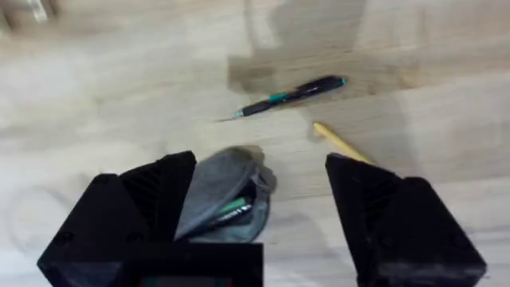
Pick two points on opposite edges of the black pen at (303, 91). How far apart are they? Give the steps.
Physical size ≈ 14.0 cm
Edge pixels: (235, 114), (343, 78)
Size in pixels = √((343 - 235)² + (114 - 78)²) = 114 px
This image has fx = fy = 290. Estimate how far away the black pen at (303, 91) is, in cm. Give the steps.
Distance from the camera = focal length · physical size / size in pixels = 290 · 14.0 / 114 = 35.6 cm
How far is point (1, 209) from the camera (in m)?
0.505
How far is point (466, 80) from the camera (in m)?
0.331
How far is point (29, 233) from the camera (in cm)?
52.1
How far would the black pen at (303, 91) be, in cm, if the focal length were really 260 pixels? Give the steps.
Distance from the camera = focal length · physical size / size in pixels = 260 · 14.0 / 114 = 31.9 cm
